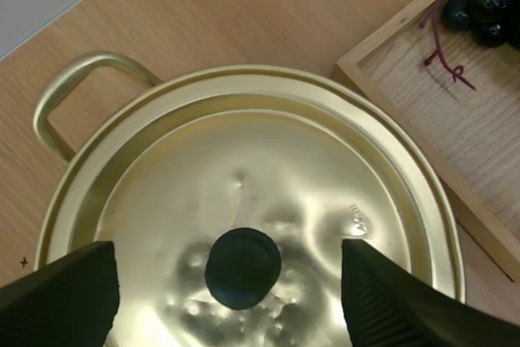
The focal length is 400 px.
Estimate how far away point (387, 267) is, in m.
0.091
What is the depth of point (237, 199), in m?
0.162
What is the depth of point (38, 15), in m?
0.258
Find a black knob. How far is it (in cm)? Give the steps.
Position in the image: (242, 268)
Opposite edges: (212, 248), (271, 287)
Apparent span = sqrt((271 - 212)^2 + (287 - 248)^2) = 71 px
True span ≈ 2.4 cm
Depth = focal length * true span / apparent span = 400 * 2.4 / 71 = 13.5 cm
